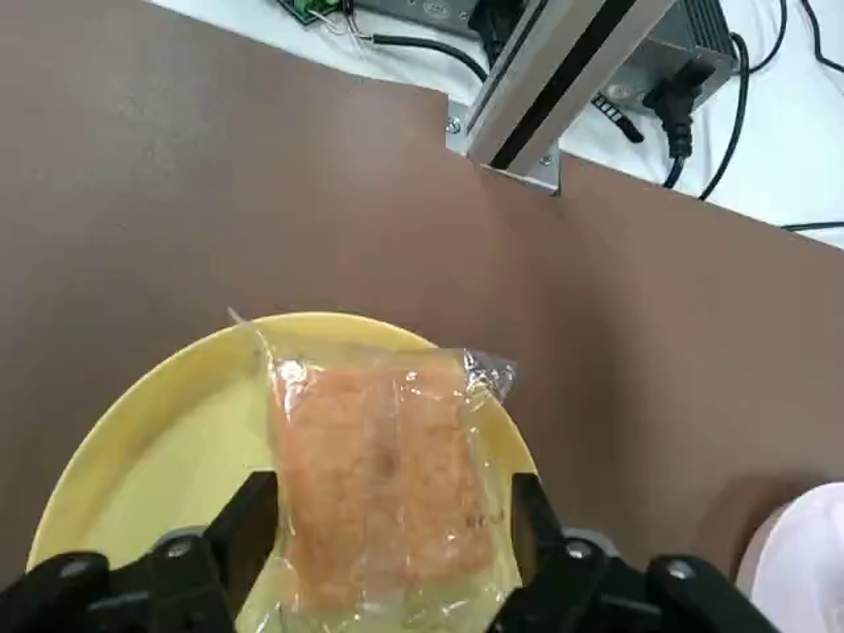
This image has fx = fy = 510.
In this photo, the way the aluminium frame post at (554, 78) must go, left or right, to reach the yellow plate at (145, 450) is left.
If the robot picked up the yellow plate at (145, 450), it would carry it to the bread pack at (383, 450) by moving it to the right in the frame.
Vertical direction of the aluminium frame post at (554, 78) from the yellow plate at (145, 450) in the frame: up
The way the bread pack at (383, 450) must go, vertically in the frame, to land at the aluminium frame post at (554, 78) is up.
